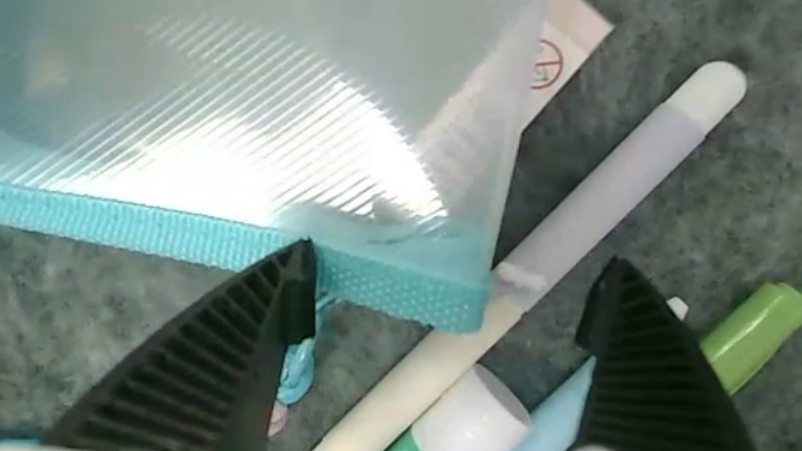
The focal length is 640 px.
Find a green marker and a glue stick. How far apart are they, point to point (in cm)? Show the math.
Green marker: at (746, 337), depth ≈ 15.1 cm
Glue stick: at (464, 437), depth ≈ 14.4 cm
Difference in the image plane ≈ 7.0 cm
Depth difference = 15.1 − 14.4 = 0.7 cm
Distance = √(difference in the image plane² + depth difference²) = √(7.0² + 0.7²) = 7.0 cm
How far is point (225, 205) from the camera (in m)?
0.15
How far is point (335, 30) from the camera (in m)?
0.14
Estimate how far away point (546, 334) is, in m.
0.16
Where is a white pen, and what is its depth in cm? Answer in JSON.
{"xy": [576, 245], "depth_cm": 14.4}
